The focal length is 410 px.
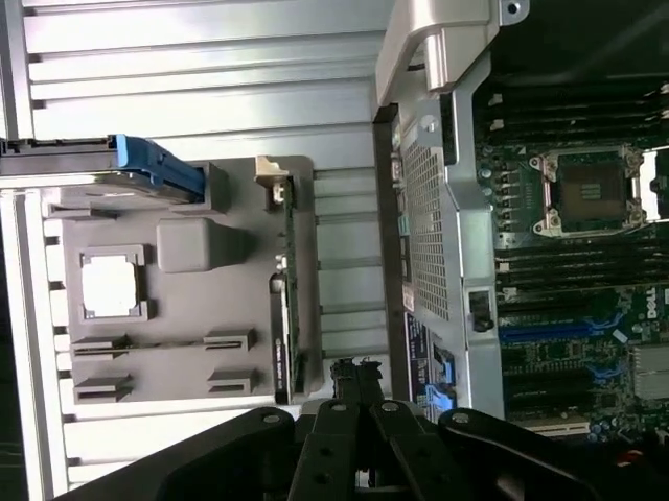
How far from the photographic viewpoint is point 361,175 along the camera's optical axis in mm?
360

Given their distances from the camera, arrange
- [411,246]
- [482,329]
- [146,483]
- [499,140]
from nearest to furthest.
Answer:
[146,483], [482,329], [411,246], [499,140]

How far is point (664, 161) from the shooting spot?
0.348m

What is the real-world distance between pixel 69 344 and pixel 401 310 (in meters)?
0.296

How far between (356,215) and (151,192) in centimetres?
17.2

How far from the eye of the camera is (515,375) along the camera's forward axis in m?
0.351

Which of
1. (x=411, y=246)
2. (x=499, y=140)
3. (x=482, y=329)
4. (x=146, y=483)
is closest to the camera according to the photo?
(x=146, y=483)

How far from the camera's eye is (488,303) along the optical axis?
0.198 m

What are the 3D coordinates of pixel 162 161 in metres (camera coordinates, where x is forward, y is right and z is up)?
(0.235, -0.098, 0.054)

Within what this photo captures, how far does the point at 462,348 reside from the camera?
0.668 feet

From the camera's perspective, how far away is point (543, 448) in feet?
0.291

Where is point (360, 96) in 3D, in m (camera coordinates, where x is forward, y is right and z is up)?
(0.358, 0.023, 0.139)

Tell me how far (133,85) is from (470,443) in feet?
1.268

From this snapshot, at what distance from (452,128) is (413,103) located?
9.8cm

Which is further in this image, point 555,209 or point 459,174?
point 555,209

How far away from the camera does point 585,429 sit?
0.340m

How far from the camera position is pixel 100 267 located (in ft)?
1.111

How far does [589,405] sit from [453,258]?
0.824ft

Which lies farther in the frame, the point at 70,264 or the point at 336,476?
the point at 70,264

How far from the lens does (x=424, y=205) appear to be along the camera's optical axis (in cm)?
25.7

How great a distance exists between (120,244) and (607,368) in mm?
430

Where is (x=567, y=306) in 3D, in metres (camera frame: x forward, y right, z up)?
(0.348, 0.199, -0.043)

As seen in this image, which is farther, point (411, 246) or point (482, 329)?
point (411, 246)
